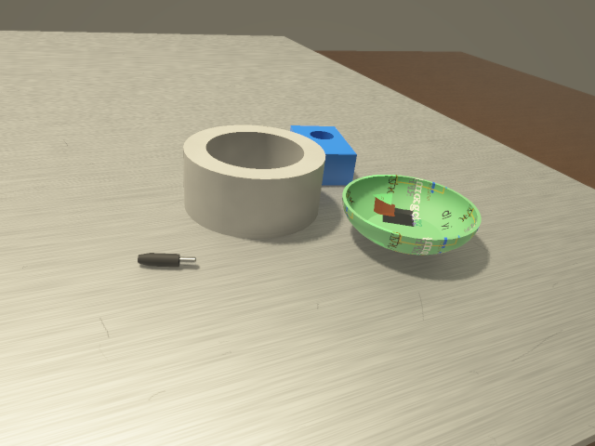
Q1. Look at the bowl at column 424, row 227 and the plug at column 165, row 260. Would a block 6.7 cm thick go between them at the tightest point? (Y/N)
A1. Y

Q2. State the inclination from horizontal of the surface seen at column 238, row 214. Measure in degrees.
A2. 90

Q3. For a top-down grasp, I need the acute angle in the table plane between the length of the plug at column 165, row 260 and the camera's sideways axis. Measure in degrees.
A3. 4

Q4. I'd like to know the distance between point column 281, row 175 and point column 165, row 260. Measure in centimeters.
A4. 9.8

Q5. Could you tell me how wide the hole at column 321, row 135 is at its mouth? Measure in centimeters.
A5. 2.3

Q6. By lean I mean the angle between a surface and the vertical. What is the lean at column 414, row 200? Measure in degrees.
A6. 46

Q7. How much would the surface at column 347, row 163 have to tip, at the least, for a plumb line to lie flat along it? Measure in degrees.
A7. 0

